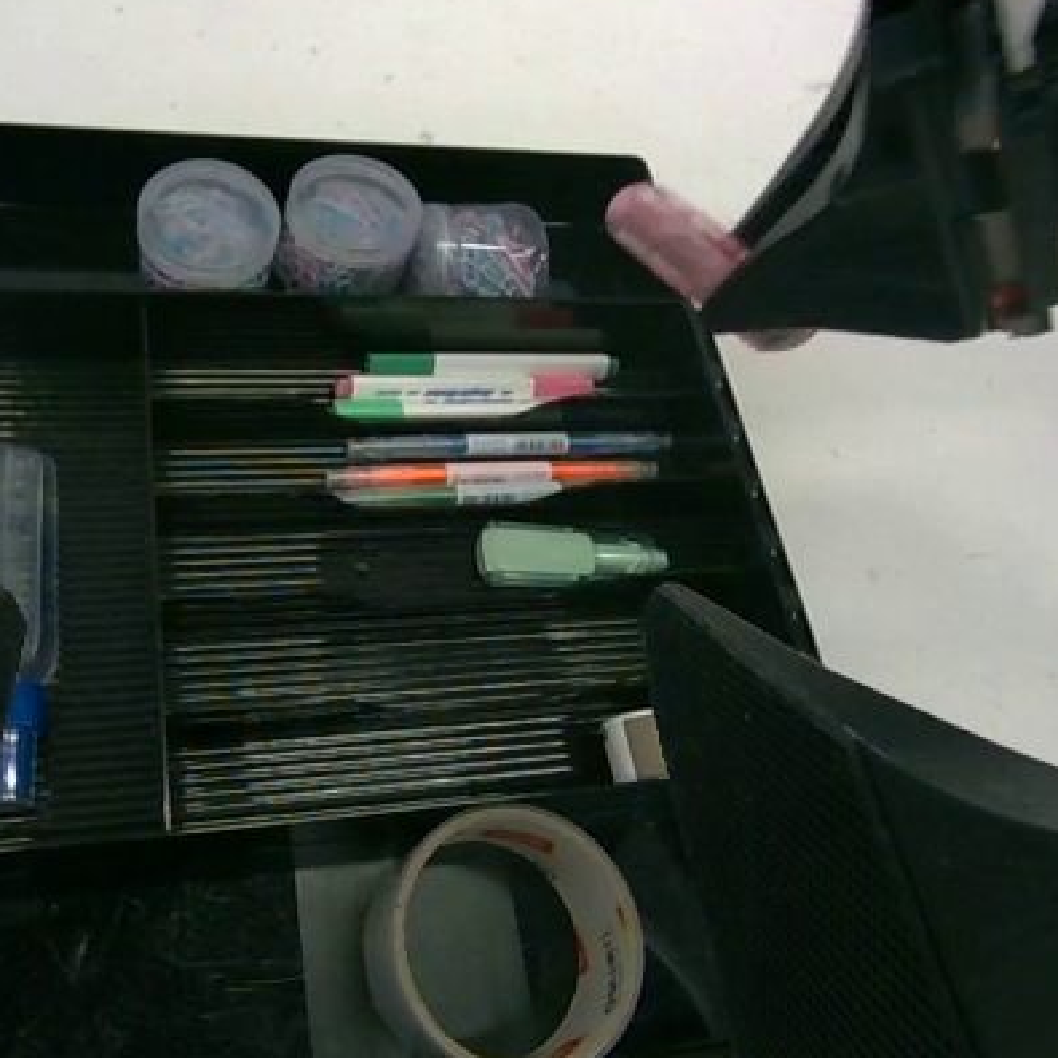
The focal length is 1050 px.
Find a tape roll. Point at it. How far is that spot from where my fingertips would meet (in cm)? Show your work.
Where the fingertips would meet: at (317, 660), depth ≈ 14.8 cm
Tape roll: at (593, 893), depth ≈ 36.1 cm
Ahead = object depth − fingertip depth = 36.1 − 14.8 = 21.3 cm
Right of the fingertips ≈ 8.4 cm
Down from the fingertips ≈ 11.6 cm
Straight-line distance = √(ahead² + right² + down²) = √(21.3² + 8.4² + 11.6²) = 25.7 cm
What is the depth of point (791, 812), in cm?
9.9
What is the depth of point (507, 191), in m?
0.51
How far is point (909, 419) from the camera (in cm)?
53.8
